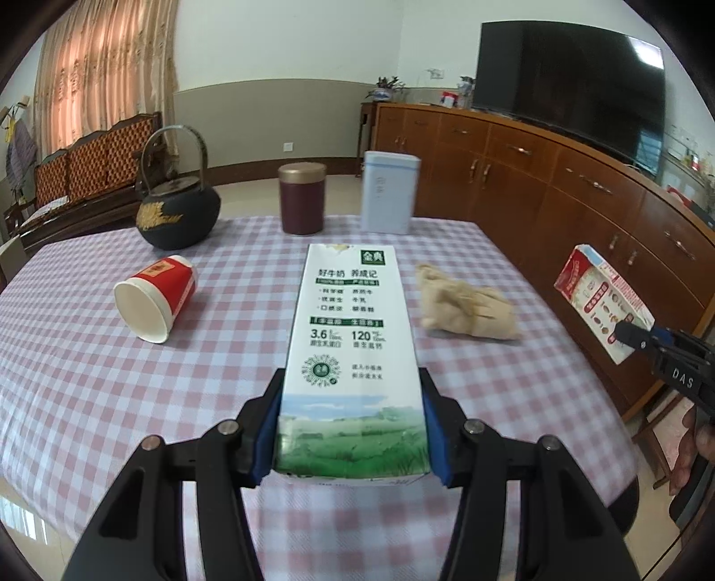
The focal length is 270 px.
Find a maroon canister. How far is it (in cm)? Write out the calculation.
Pixel: (302, 199)
Endpoints: (279, 198), (325, 198)
Size in pixels = 325 - 279 = 46 px
Actual size ≈ 6.7 cm
Distance = focal length × actual size / size in pixels = 270 × 6.7 / 46 = 39.3 cm
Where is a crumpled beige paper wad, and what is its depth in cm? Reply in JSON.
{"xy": [465, 309], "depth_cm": 23.5}
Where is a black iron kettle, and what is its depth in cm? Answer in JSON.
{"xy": [177, 215], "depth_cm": 31.0}
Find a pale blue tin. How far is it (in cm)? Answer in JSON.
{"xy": [389, 199], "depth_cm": 38.9}
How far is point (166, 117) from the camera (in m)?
1.507
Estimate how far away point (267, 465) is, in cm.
7.3
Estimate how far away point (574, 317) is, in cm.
77.3
